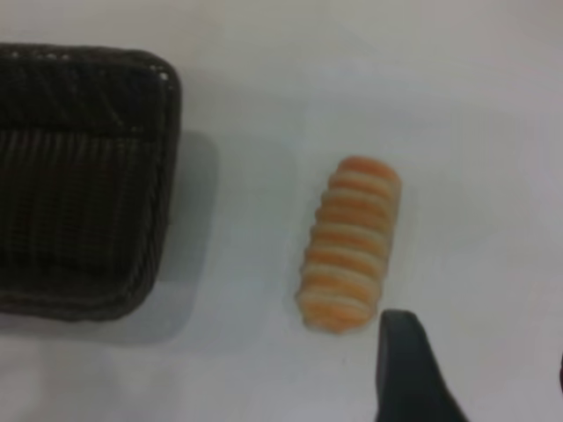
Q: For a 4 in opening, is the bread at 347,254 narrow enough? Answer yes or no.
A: yes
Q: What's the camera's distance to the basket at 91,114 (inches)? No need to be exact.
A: 18 in
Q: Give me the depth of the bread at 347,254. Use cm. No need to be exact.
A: 39 cm
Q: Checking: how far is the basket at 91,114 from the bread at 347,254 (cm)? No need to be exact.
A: 25 cm
